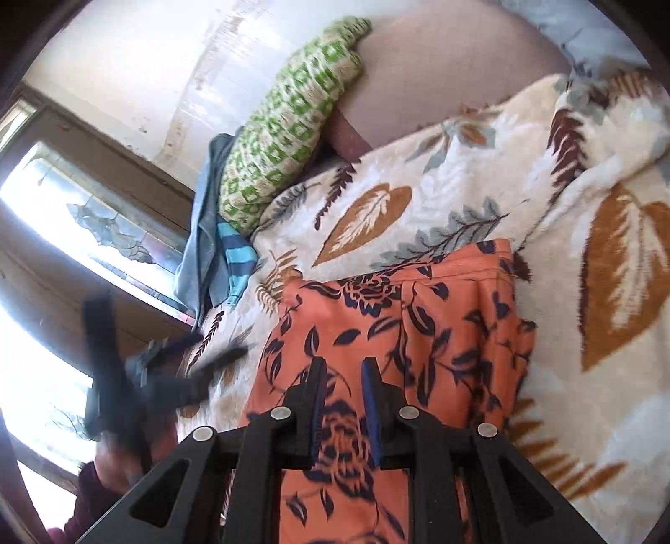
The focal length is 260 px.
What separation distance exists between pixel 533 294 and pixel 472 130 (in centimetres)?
24.0

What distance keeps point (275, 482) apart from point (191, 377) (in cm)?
15.2

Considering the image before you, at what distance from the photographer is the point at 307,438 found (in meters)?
0.070

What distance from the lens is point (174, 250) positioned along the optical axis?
3.339 ft

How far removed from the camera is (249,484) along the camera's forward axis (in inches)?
1.85

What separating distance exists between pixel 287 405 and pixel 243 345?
363 mm

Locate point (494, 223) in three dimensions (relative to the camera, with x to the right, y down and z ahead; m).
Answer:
(0.141, -0.065, 0.197)

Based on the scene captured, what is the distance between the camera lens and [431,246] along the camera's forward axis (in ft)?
0.794

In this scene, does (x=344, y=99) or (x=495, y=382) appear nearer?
(x=495, y=382)

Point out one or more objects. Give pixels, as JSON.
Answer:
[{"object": "window", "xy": [83, 234]}]

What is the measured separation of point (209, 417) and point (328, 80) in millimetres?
629

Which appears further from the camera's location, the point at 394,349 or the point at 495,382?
the point at 394,349

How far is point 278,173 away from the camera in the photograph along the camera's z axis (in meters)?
0.499

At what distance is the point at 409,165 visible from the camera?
333 millimetres

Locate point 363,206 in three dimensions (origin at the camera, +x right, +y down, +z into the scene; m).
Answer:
(0.035, -0.131, 0.363)

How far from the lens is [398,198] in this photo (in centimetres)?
31.1

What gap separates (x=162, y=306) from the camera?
948 mm

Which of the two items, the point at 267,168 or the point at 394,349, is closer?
the point at 394,349
